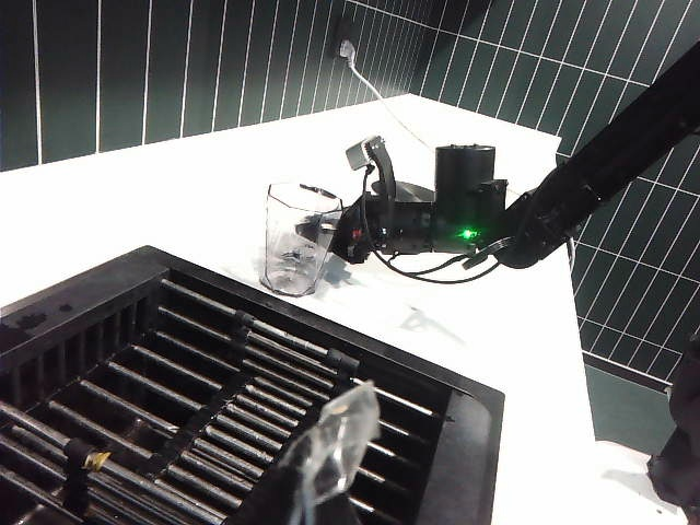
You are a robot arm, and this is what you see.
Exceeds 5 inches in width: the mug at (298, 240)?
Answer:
No
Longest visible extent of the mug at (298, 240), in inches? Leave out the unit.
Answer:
4.6
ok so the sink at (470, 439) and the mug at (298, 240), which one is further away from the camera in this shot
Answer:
mug
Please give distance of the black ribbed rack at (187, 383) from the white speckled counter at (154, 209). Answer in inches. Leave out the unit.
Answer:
10.2
